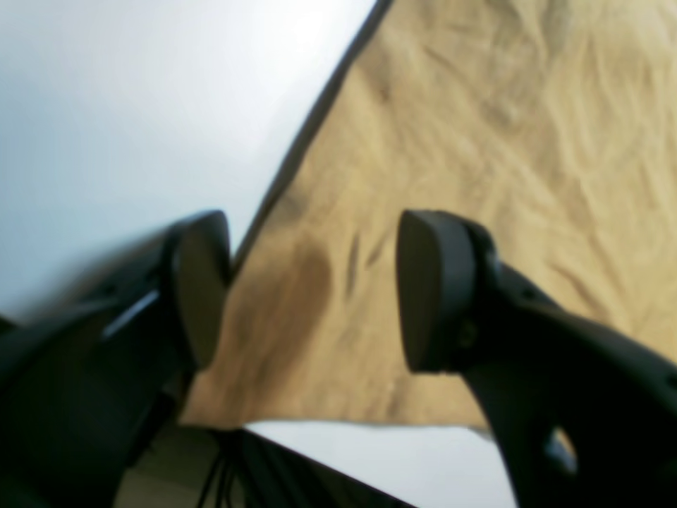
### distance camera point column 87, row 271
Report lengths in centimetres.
10.7cm

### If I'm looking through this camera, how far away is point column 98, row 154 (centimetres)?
10.1cm

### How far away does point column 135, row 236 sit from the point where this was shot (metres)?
0.111m

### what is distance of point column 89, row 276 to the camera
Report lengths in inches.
4.2in

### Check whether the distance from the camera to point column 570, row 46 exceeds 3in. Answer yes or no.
yes

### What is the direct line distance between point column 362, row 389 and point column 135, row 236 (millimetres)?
110mm

